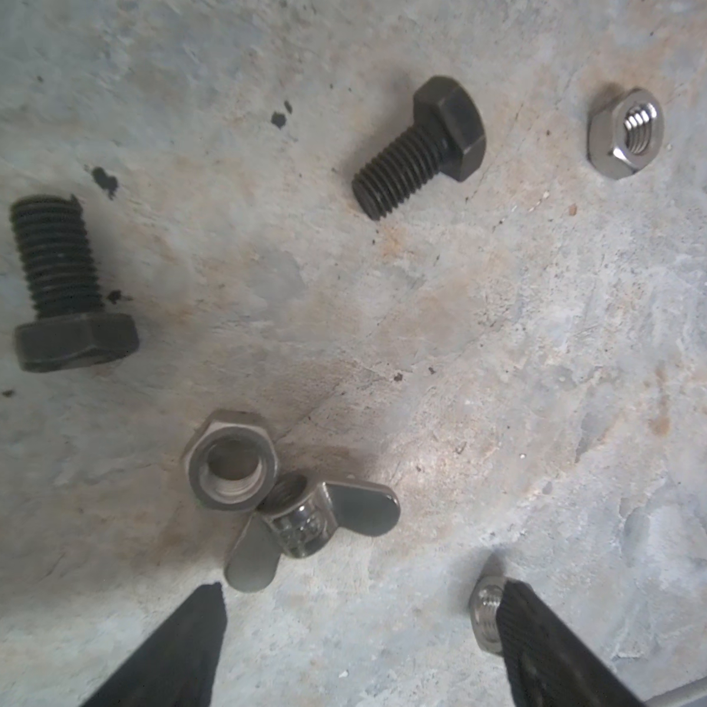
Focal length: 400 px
1. A tight bounding box around the silver nut at (627, 126) must grow to also include the black screw at (77, 334). Which side edge has to be pushed outward, the right or left one?
A: left B: right
A
2. Suppose the silver nut at (627, 126) is moved to where the black screw at (77, 334) now sits. Which way does it go in the image, right or left?
A: right B: left
B
3. Reading the photo as a north-up map, which of the silver nut at (627, 126) or the black screw at (77, 334) would you reach first when walking in from its northern edge?
A: the black screw B: the silver nut
B
